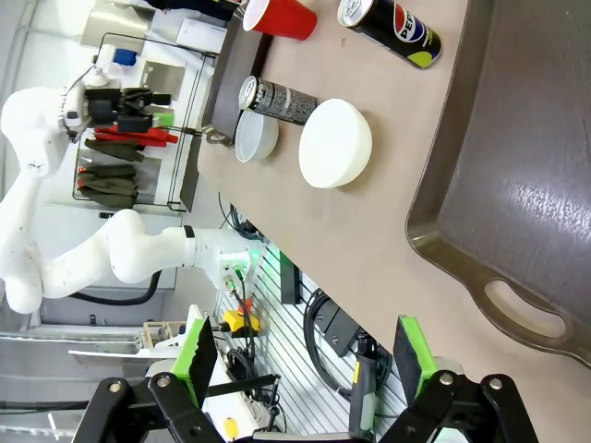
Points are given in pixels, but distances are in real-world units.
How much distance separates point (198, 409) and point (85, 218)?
187.24 inches

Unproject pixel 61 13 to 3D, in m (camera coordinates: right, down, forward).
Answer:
(-3.029, -2.738, 2.819)

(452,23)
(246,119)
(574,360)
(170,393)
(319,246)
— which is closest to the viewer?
(170,393)

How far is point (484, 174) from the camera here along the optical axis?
27.6cm

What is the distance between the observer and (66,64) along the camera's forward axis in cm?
311.0

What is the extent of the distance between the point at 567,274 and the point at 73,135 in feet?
2.364

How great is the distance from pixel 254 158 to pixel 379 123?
0.269 m

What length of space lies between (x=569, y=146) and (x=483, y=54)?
0.129 m

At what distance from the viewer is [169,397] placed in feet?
0.274

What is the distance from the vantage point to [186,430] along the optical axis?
72mm

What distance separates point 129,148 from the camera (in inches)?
153.28

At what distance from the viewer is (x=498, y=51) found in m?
0.256

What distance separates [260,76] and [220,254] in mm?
491

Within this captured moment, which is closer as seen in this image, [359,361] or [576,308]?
[576,308]

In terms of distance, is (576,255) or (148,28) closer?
(576,255)

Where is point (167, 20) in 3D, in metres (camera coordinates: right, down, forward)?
(-1.732, -2.725, 3.563)

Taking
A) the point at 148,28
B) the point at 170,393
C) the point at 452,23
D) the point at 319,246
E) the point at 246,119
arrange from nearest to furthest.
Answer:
the point at 170,393 < the point at 452,23 < the point at 319,246 < the point at 246,119 < the point at 148,28

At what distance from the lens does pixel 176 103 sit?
13.219 feet

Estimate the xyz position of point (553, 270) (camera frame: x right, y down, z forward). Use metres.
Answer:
(0.205, 0.034, 0.216)

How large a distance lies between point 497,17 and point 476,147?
0.146 meters

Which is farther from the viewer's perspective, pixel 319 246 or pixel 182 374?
pixel 319 246

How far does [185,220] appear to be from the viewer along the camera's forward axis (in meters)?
4.569

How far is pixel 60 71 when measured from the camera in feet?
10.166
